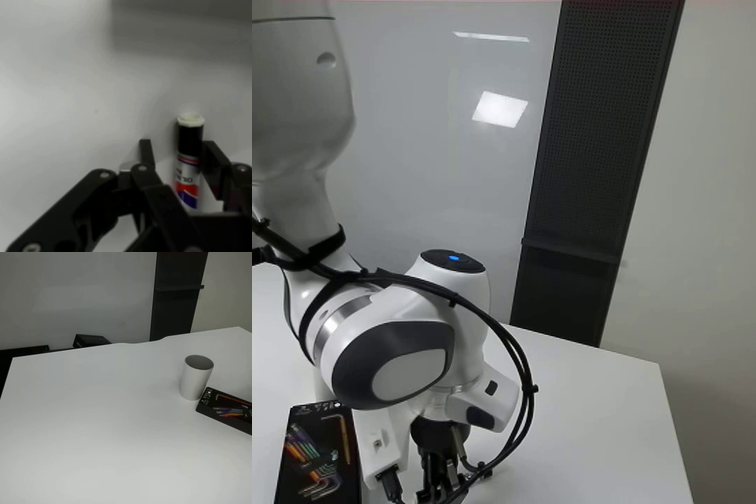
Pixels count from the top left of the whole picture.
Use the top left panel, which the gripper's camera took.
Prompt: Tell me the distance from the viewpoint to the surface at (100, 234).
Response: ~11.4 cm.

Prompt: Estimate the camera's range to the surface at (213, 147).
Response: ~15.3 cm.

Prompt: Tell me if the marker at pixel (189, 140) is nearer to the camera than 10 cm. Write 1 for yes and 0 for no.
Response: 0

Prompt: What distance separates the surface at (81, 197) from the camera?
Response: ~10.3 cm.

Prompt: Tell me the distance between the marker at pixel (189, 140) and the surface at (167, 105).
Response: ~2.6 cm.

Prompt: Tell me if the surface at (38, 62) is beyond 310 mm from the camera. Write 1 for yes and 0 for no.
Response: 0

